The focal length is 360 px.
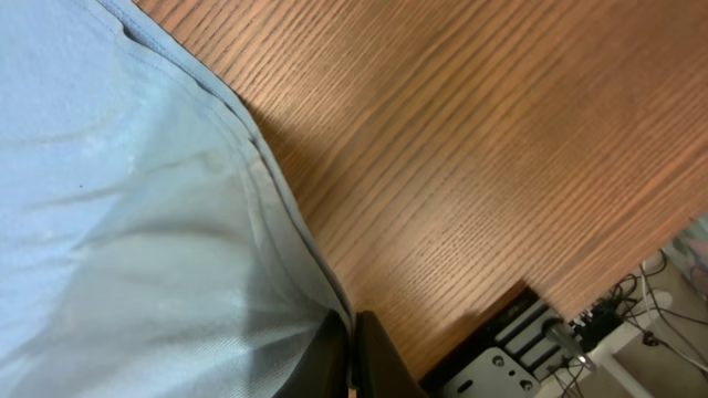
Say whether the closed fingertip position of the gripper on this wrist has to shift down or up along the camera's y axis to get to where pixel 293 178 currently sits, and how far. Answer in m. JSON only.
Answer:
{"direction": "up", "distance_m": 0.049}

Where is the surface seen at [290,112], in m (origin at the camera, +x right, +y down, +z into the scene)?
(-0.043, -0.061, 0.257)

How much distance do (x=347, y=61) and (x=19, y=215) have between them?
0.268 metres

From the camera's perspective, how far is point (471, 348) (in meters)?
0.311

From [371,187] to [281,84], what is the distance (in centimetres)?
9.9

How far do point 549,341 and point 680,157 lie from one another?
0.179 m

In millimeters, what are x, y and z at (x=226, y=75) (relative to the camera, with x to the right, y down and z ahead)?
(-86, -85, 248)

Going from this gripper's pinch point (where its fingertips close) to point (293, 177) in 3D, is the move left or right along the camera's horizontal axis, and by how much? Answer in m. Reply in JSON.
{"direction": "left", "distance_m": 0.043}

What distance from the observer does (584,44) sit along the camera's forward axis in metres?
0.252

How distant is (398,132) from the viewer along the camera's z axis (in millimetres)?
265

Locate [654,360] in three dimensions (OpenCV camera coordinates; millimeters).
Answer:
(1090, 587, 1278)

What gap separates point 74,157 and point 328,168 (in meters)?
0.183

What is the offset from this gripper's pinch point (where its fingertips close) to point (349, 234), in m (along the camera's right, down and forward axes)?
(-0.001, -0.005, 0.192)

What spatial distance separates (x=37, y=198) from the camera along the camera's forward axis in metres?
0.263

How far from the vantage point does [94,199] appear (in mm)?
265

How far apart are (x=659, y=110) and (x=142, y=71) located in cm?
37.6

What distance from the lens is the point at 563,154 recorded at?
275 mm

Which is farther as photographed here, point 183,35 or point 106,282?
point 106,282

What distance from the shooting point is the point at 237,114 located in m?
0.254

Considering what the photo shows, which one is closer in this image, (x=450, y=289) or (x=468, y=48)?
(x=468, y=48)

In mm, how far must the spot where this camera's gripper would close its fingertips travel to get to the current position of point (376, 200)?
189

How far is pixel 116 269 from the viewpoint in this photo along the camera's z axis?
28.2cm

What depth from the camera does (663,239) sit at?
29.9cm

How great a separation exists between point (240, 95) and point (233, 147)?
0.121 ft

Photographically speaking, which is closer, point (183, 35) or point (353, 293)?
point (183, 35)
